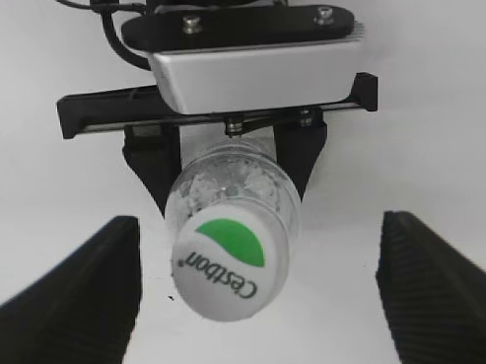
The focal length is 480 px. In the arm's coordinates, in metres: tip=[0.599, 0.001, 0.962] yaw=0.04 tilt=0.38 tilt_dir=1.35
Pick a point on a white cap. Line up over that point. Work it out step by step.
White cap: at (232, 264)
Going straight down, the gripper lands at: (257, 235)
Gap right in the image ≈ -0.007 m
Gap up in the image ≈ -0.009 m
Image right, in the arm's axes = (cos(yaw), sin(yaw)) = (cos(0.04), sin(0.04)) = (0.999, 0.040)
Image up, in the arm's axes = (-sin(yaw), cos(yaw)) = (-0.040, 0.999)
Move = gap right · image right + gap up · image up = -0.007 · (0.999, 0.040) + (-0.009) · (-0.040, 0.999) = (-0.007, -0.009) m
Target = tip + move = (0.599, 0.001) + (-0.007, -0.009) = (0.592, -0.008) m
Length of the move = √((-0.007)² + (-0.009)²) = 0.011 m
Lined up to begin with (within 0.02 m)? 0.011 < 0.02, so yes
